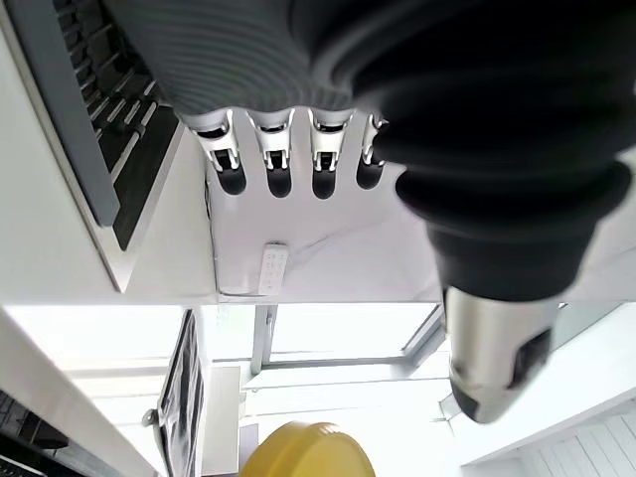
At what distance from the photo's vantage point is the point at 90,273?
175 millimetres

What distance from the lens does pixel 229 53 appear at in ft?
0.204

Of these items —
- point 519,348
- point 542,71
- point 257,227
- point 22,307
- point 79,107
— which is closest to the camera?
point 542,71

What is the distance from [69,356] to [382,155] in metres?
0.198

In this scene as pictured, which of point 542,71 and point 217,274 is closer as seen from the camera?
point 542,71

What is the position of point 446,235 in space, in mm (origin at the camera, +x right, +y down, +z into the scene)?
(24, -4, 60)

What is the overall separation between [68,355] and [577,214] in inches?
8.76

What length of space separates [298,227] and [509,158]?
0.782 meters

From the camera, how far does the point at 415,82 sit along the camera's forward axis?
51 mm

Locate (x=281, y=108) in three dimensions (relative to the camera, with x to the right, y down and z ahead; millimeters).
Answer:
(-11, -38, 80)

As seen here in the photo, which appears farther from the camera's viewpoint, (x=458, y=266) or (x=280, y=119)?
(x=280, y=119)

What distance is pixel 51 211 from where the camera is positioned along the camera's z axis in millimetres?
135

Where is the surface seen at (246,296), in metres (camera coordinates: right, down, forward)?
(-0.257, 0.134, 1.002)

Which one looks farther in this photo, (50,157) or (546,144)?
(50,157)

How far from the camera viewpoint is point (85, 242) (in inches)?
6.59

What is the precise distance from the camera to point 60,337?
0.157 m

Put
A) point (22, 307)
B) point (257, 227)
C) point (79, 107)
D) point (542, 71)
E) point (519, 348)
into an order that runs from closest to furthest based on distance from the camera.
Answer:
point (542, 71)
point (519, 348)
point (22, 307)
point (79, 107)
point (257, 227)

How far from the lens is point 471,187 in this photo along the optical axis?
5.4 cm

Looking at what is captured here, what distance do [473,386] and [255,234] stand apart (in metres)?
0.777

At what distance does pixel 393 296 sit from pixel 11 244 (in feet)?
3.583

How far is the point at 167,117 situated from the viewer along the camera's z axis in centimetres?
37.0

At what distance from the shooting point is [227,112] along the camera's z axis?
0.365ft

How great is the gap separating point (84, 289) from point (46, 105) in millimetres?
95
